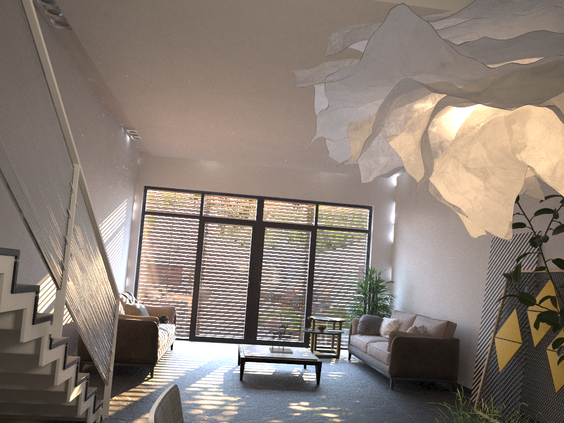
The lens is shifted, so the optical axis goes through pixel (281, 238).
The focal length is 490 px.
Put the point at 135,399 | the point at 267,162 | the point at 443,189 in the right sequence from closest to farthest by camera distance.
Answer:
the point at 443,189
the point at 135,399
the point at 267,162

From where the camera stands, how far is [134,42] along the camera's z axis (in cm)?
459

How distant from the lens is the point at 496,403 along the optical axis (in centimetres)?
541

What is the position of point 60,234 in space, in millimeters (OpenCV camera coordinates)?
(-1198, -22, 2643)

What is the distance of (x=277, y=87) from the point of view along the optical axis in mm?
5427

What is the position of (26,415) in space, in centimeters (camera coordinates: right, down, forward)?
(-198, 137, 378)

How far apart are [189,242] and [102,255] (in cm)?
596

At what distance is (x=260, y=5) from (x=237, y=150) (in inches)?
179

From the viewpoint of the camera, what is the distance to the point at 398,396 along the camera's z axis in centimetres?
587

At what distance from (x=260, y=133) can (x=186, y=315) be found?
407 cm

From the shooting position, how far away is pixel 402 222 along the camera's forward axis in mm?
9394

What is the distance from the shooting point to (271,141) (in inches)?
299

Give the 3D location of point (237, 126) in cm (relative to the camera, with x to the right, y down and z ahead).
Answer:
(-64, -159, 694)

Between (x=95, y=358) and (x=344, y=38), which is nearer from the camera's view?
(x=344, y=38)

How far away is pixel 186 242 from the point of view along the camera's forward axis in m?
9.54

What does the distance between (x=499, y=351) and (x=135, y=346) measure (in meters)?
4.17

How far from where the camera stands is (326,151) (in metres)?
7.91

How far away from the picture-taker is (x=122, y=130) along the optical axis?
791 centimetres

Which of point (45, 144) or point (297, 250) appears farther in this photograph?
point (297, 250)

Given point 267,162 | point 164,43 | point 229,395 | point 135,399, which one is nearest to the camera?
point 164,43

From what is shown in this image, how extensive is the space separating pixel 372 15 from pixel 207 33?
56.8 inches

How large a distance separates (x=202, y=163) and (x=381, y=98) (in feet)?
27.9

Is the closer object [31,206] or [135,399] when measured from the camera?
[31,206]
